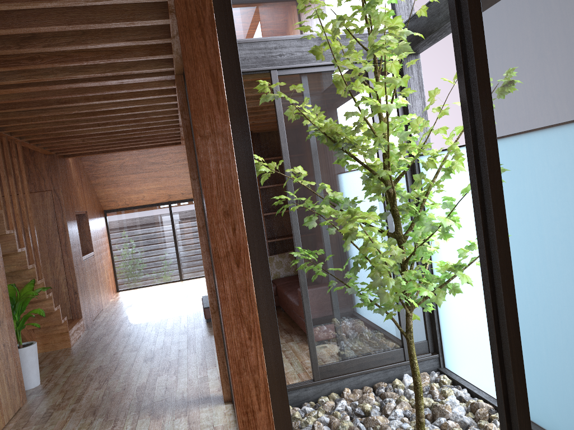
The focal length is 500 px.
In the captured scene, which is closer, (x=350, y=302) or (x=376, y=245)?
(x=376, y=245)

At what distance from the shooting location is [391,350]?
12.3ft

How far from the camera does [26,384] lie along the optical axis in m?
4.36

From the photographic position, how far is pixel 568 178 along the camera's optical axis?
1.66 metres

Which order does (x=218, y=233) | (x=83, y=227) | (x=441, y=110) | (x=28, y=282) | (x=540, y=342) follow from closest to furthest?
(x=218, y=233)
(x=540, y=342)
(x=441, y=110)
(x=28, y=282)
(x=83, y=227)

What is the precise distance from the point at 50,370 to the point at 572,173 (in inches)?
193

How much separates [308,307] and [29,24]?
242 centimetres

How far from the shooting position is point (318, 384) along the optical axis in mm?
3624

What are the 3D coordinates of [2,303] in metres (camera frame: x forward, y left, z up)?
(3.90, 2.30, -0.67)

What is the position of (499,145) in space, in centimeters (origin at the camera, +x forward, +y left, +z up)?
(160, -66, 23)

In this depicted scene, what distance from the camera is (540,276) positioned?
1.64 m

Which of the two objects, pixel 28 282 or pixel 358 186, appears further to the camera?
pixel 28 282

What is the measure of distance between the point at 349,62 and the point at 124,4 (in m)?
1.09

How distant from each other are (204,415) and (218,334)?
0.53 m

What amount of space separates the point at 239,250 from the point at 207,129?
35cm

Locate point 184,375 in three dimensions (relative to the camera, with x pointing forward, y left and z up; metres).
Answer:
(4.16, 0.92, -1.33)

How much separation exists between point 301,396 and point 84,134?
3460 mm

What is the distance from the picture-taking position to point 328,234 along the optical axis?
364 centimetres

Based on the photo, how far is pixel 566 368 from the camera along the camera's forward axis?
1.67 meters

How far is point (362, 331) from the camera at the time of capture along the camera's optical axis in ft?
12.2

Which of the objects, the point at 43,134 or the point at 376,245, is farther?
the point at 43,134

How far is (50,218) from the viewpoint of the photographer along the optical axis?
630 cm

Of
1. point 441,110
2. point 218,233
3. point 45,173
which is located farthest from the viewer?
point 45,173
